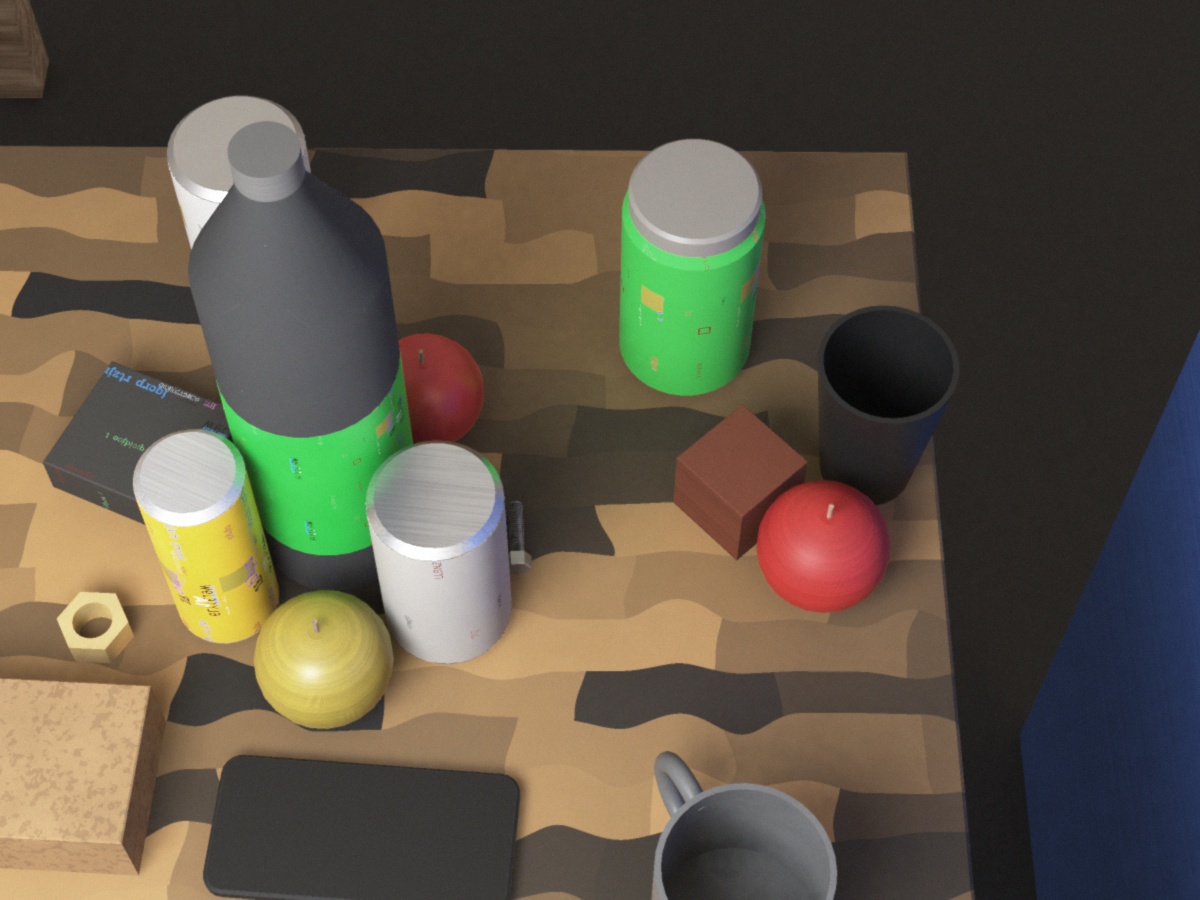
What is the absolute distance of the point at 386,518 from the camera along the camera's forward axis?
98.3 cm

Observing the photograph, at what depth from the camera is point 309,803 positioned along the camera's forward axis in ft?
3.38

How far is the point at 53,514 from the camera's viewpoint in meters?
1.12

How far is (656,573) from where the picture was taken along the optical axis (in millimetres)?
1107

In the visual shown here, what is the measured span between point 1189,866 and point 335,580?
0.69 metres

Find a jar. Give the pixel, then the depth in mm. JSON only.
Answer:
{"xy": [690, 266], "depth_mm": 1056}

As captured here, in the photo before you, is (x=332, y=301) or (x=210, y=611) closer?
(x=332, y=301)

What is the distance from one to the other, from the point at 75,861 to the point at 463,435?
0.30 meters

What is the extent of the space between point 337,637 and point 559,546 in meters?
0.15

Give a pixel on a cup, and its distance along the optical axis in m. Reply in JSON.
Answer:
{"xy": [882, 383], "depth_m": 1.117}

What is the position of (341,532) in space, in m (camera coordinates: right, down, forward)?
(-0.130, 0.042, 1.048)

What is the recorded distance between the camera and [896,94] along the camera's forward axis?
2456 millimetres

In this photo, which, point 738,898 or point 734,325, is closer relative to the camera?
point 738,898

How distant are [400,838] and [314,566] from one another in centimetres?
15.1

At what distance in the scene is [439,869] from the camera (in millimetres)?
1013

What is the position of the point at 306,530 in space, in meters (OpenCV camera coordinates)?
(-0.147, 0.040, 1.045)

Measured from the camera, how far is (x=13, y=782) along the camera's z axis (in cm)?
99.6

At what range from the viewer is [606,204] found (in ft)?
4.05

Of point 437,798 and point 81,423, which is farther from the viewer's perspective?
point 81,423
